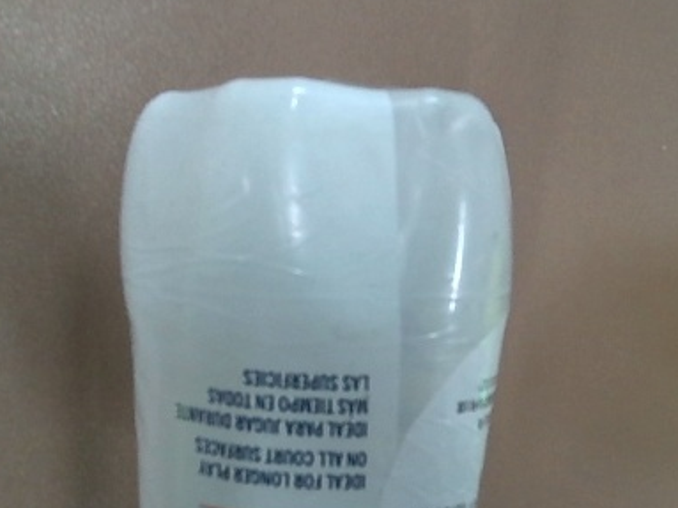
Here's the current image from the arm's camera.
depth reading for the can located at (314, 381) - 100 millimeters
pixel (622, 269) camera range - 195 millimeters
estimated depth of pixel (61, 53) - 155 millimeters
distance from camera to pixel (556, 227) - 189 millimeters
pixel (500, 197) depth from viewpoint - 109 millimeters
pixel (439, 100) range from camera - 106 millimeters
